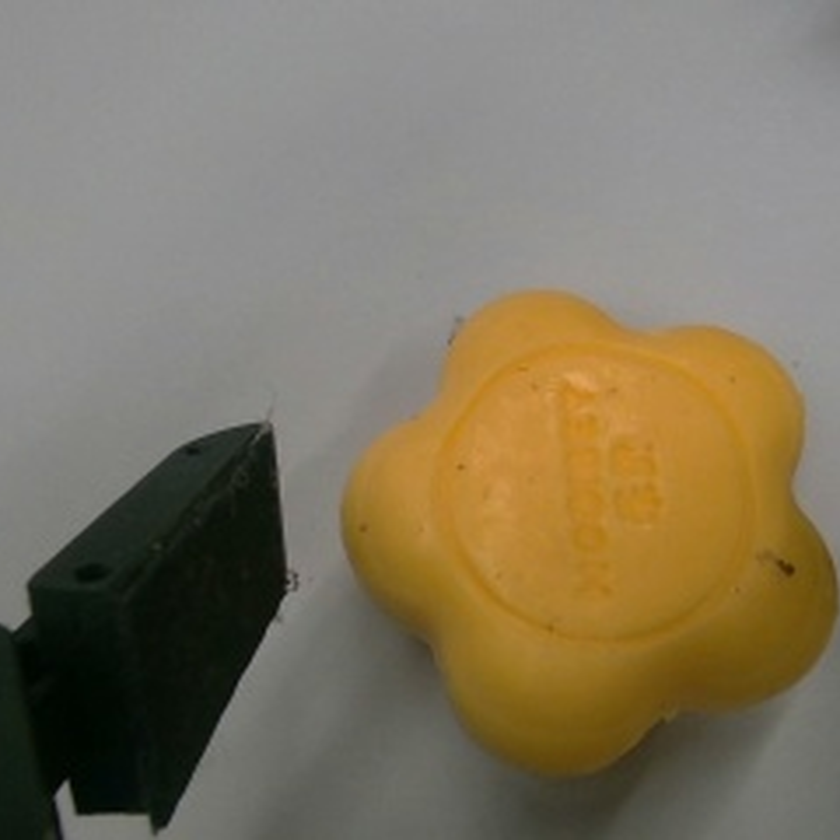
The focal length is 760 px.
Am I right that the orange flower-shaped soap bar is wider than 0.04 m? yes
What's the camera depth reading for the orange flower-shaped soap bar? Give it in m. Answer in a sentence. The orange flower-shaped soap bar has a depth from the camera of 0.093 m.
